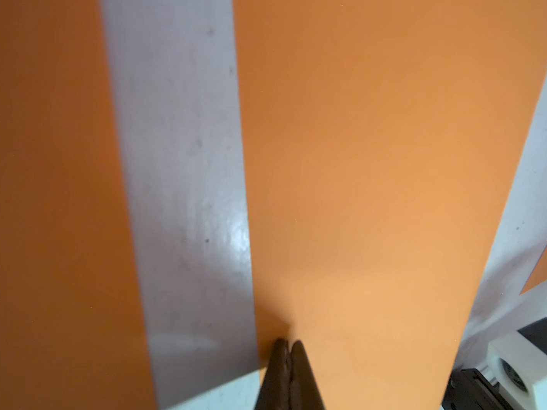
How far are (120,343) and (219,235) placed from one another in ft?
0.11

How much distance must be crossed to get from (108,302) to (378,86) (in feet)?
0.27

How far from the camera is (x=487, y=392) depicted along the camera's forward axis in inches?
7.90

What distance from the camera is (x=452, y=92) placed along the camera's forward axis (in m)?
0.08

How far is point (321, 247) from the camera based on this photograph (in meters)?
0.08

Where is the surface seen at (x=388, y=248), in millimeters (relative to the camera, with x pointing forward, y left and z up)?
(96, -44, -16)

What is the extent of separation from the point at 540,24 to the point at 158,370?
16.0cm

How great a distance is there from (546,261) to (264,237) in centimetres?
29.8

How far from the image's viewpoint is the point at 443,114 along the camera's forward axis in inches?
3.13

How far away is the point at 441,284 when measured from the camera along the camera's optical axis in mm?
127

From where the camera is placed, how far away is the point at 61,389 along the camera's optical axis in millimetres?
62

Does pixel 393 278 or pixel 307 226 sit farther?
pixel 393 278

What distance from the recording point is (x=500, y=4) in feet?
0.24

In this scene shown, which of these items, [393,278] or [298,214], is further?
[393,278]

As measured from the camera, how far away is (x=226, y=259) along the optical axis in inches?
2.66

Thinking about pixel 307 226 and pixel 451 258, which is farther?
pixel 451 258

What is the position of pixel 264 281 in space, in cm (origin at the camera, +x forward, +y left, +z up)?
(7.6, 0.2, -2.1)

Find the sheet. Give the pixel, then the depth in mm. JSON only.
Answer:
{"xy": [354, 181], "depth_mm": 76}
